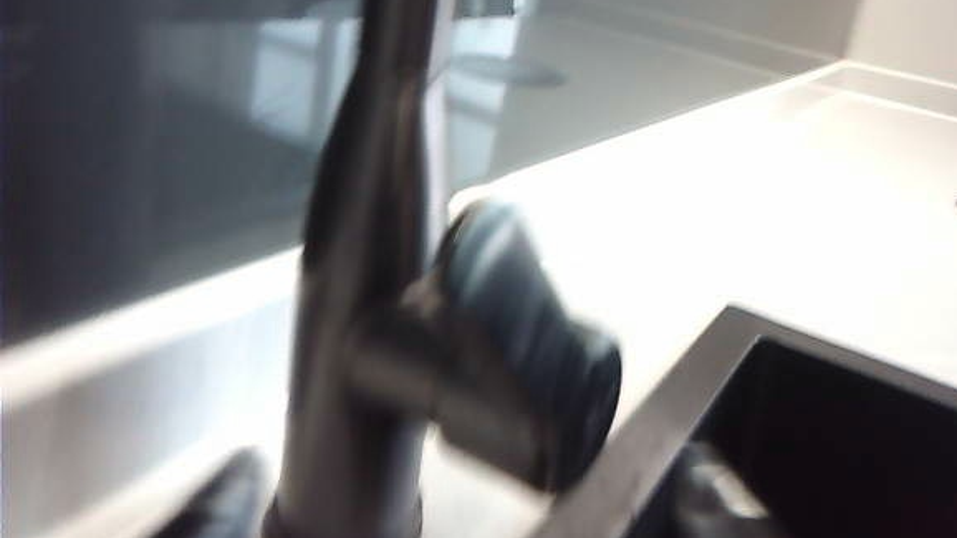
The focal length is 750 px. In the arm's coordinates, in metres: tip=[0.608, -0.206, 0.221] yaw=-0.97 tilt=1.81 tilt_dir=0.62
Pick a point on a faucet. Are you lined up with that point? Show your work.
Faucet: at (373, 194)
Spot straight below the gripper: below the picture
Offset right in the picture: about -0.035 m
Offset up in the picture: about 0.100 m
Picture right, in the arm's axes = (cos(yaw), sin(yaw)) = (cos(-0.97), sin(-0.97)) = (0.565, -0.825)
Picture up, in the arm's axes = (-sin(yaw), cos(yaw)) = (0.825, 0.565)
Move = offset right * picture right + offset up * picture up = -0.035 * (0.565, -0.825) + 0.100 * (0.825, 0.565) = (0.063, 0.085) m
Target = tip + move = (0.608, -0.206) + (0.063, 0.085) = (0.671, -0.121) m
Length of the move = sqrt(0.063^2 + 0.085^2) = 0.106 m
Lined up (within 0.02 m)? 0.106 >= 0.02, so no
